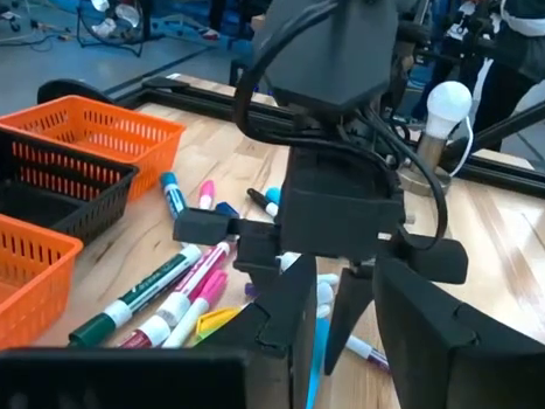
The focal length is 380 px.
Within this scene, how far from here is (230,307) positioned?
0.31 metres

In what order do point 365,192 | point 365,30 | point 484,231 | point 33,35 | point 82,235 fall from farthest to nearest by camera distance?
point 33,35 → point 484,231 → point 82,235 → point 365,192 → point 365,30

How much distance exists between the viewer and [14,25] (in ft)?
12.40

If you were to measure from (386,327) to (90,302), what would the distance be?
0.27 metres

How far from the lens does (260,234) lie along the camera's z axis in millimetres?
241

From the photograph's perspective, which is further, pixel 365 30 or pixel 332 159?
pixel 332 159

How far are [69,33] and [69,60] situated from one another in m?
0.68

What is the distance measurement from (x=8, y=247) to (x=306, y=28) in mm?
256

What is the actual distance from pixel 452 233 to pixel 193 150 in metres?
0.36

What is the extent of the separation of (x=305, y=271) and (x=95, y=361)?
6.1 centimetres

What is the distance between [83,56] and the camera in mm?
3513

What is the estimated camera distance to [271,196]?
0.43 m

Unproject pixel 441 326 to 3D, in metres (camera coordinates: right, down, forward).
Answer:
(0.030, 0.021, 0.063)

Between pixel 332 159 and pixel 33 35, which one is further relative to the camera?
pixel 33 35

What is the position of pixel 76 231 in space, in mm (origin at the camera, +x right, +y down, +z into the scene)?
(-151, 21, 310)

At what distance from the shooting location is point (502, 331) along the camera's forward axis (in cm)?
6.0

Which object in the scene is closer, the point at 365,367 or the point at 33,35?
the point at 365,367

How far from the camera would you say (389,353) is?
8.8 cm

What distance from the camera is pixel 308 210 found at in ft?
0.59

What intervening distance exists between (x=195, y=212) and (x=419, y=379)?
0.18 meters

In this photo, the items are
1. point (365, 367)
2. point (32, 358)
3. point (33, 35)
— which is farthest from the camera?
point (33, 35)

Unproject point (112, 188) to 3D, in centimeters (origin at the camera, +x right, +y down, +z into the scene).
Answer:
(-13.4, -1.3, 33.4)

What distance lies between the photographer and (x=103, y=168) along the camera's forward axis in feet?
1.23
